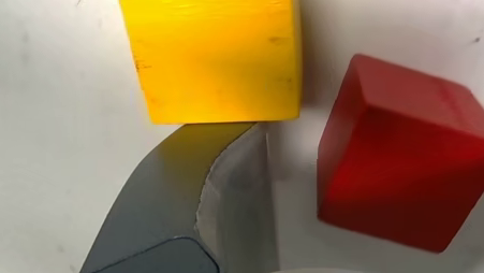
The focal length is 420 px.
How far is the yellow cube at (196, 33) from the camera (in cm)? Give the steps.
Real span ≈ 4.1 cm
Endpoints: (129, 37), (299, 28)
Apparent span = sqrt((299 - 129)^2 + (37 - 28)^2) = 170 px
Distance from the camera = focal length * real span / apparent span = 420 * 4.1 / 170 = 10.1 cm
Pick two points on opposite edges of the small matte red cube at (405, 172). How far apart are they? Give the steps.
Real span ≈ 5.3 cm
Endpoints: (386, 237), (435, 77)
Apparent span = sqrt((435 - 386)^2 + (237 - 77)^2) = 167 px
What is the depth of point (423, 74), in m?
0.135
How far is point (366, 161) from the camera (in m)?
0.113
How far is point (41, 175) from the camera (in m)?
0.177
